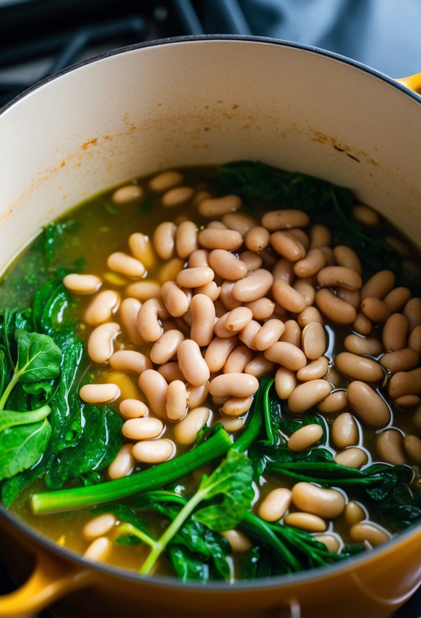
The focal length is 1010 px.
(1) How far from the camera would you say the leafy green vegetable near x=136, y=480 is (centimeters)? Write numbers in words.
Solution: forty-two centimetres
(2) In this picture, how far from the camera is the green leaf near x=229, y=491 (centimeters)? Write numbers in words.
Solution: forty-one centimetres
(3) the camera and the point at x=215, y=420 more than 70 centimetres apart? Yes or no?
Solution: no
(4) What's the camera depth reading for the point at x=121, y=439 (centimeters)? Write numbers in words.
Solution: forty-four centimetres
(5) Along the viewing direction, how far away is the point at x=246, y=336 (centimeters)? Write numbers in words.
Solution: forty-six centimetres
